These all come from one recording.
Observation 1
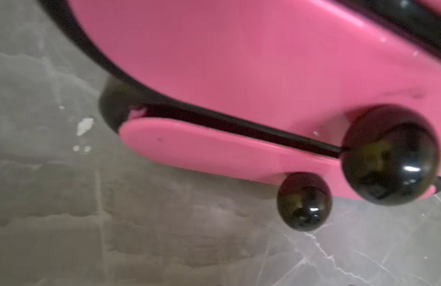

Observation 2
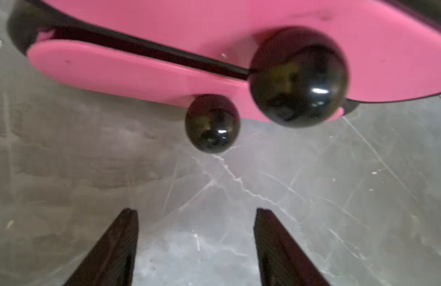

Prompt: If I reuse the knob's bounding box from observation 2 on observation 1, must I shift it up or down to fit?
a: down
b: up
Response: a

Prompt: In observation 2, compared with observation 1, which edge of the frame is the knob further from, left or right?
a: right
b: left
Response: a

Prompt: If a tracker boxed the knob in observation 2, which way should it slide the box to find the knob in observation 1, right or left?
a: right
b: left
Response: a

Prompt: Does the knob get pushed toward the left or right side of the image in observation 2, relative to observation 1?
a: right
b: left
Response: b

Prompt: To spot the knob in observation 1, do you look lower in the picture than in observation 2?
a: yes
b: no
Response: a

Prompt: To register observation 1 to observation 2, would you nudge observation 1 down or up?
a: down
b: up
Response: b

